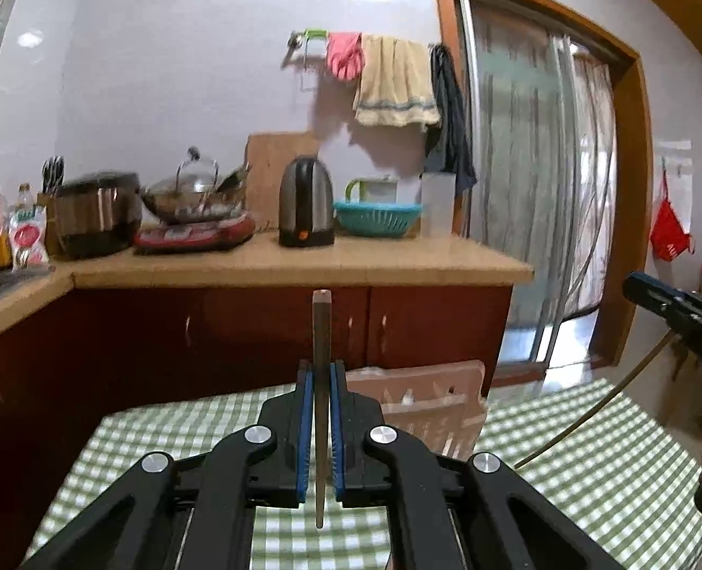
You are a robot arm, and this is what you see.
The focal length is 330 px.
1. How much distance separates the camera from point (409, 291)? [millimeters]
714
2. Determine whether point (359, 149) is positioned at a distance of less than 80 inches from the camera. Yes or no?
Yes.
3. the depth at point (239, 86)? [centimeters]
102.0
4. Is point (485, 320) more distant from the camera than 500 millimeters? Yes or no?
Yes.
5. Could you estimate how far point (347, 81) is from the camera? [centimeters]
106.8
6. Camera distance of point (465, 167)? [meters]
1.127
